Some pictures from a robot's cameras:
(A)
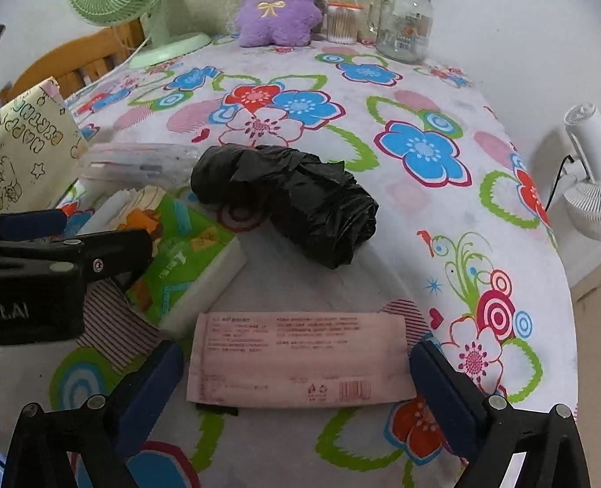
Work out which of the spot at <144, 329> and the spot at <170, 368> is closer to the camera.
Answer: Pretty sure it's the spot at <170, 368>.
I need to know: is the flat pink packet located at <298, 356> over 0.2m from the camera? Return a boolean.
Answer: False
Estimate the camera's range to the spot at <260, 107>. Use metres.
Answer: Depth: 0.226m.
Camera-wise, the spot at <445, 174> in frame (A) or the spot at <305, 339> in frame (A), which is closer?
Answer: The spot at <305, 339> in frame (A), I think.
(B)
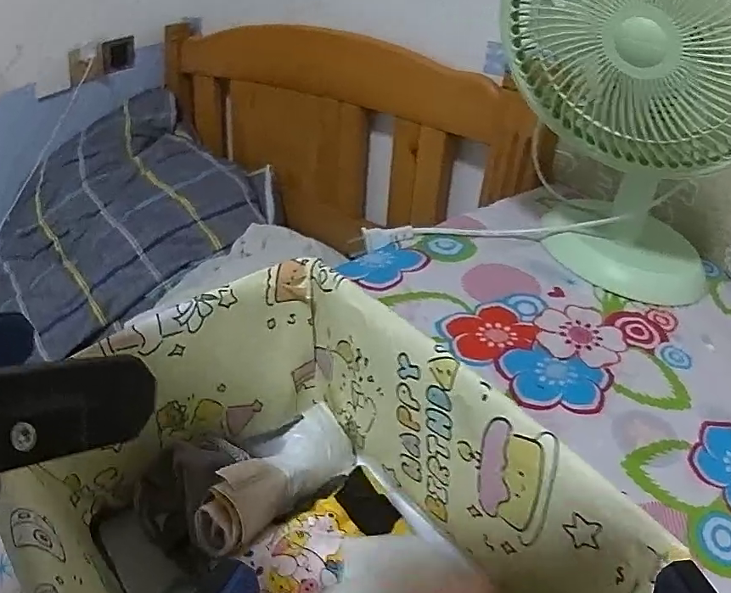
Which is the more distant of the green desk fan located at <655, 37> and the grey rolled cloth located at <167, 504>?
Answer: The green desk fan is further away.
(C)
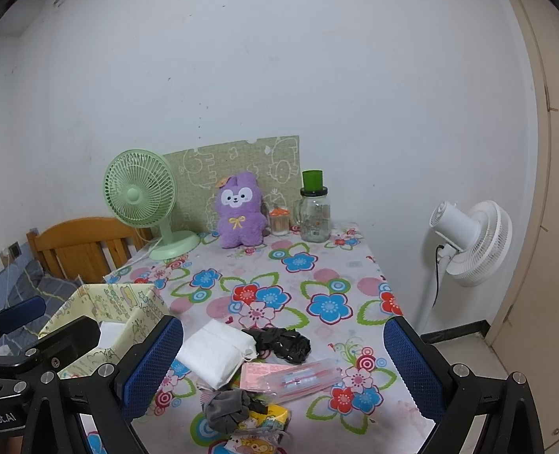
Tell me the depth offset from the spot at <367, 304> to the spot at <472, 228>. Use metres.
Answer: by 0.156m
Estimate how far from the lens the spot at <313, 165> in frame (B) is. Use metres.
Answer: Close to 0.895m.
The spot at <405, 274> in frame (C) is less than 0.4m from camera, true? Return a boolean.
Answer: False
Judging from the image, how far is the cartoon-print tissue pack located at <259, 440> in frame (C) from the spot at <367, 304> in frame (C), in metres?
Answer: About 0.296m apart.
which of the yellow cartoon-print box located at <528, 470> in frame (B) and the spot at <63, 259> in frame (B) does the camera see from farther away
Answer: The spot at <63, 259> in frame (B) is further away.
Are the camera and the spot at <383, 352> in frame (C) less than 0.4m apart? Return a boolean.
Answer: True
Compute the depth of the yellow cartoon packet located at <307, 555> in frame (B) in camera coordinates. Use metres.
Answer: It's about 0.170m away.
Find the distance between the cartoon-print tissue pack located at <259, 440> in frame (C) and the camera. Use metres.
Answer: I'd say 0.175m.
